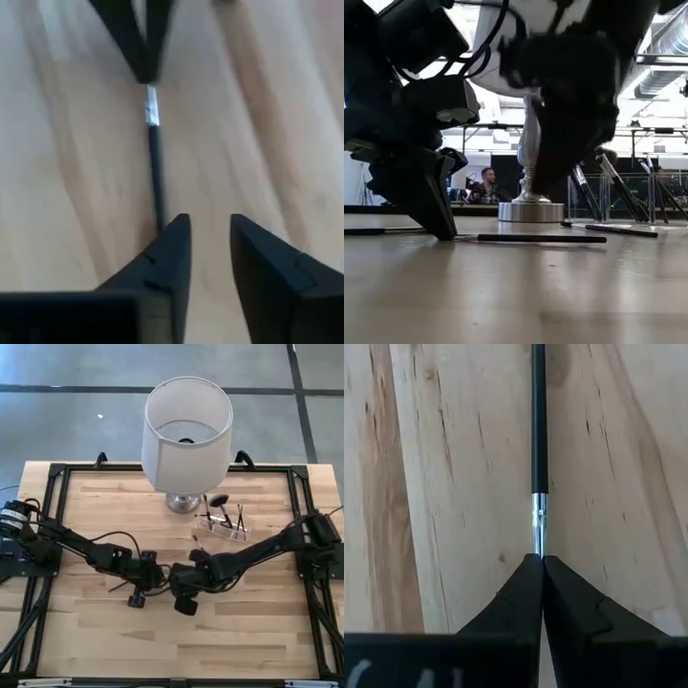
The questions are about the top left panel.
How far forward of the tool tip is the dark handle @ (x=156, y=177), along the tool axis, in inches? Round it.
2
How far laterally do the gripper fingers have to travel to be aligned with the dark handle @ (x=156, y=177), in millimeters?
left by 25
